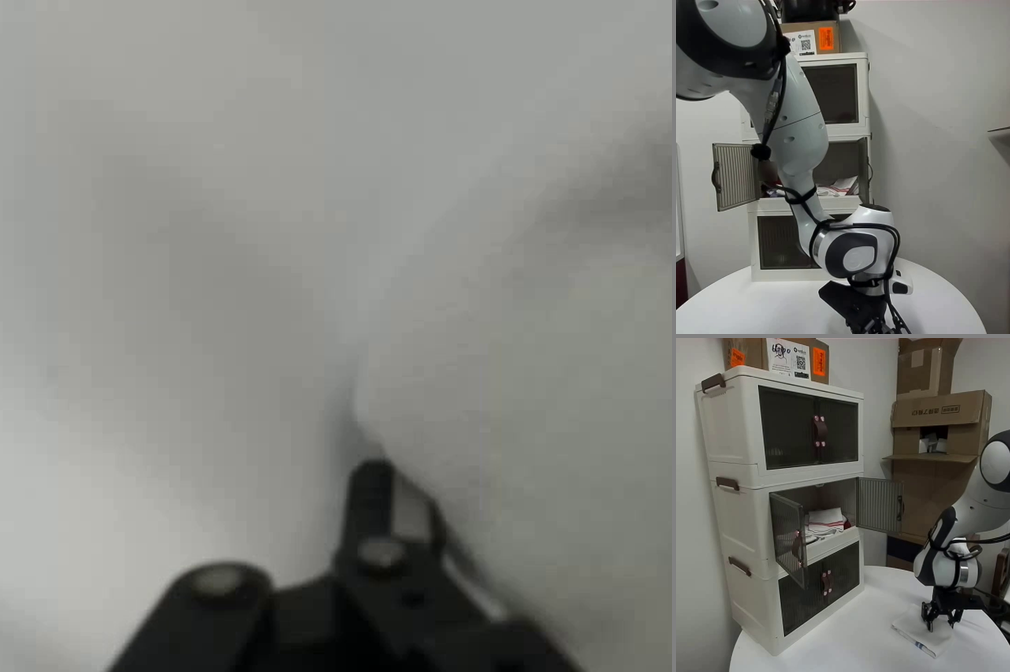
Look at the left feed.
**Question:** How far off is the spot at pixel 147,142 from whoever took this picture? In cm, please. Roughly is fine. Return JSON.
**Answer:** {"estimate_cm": 16}

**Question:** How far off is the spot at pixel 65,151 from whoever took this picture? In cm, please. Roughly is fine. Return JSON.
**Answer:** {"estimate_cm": 17}

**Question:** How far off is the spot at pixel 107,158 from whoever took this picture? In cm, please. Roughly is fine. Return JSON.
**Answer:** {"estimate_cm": 17}

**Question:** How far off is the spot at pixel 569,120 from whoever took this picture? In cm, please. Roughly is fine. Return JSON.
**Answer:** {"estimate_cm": 14}

